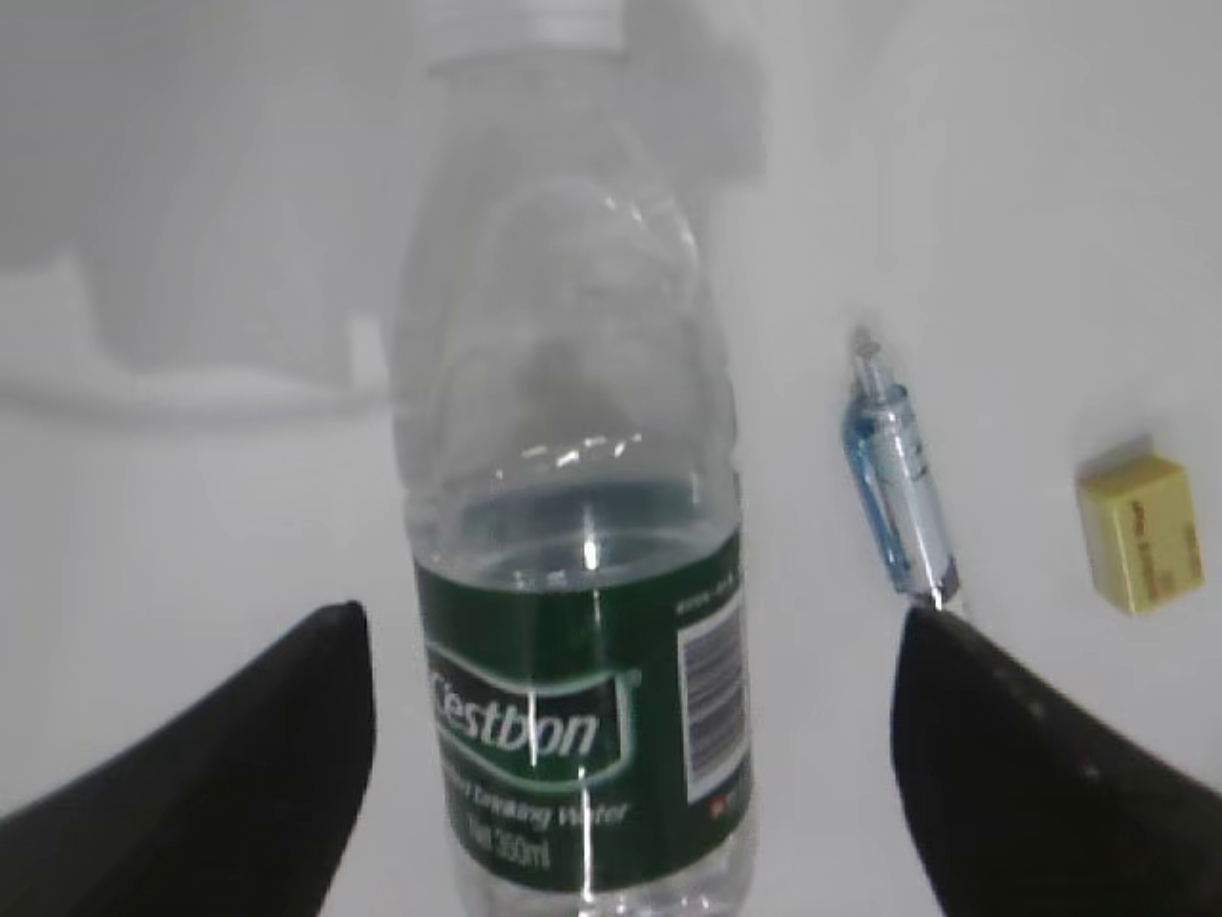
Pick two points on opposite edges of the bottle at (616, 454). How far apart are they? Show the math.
True span ~ 7.0 cm
Edge pixels: (401, 467), (733, 448)
Span in pixels = sqrt((733 - 401)**2 + (467 - 448)**2) = 333 px
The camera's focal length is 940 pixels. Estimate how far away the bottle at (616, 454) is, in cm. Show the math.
Distance from the camera = focal length * true span / span in pixels = 940 * 7.0 / 333 = 19.8 cm
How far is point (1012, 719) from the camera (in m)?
0.09
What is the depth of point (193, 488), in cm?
17.9
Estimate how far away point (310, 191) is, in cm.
17.1
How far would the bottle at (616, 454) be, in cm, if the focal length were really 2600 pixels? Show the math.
Distance from the camera = focal length * true span / span in pixels = 2600 * 7.0 / 333 = 54.7 cm
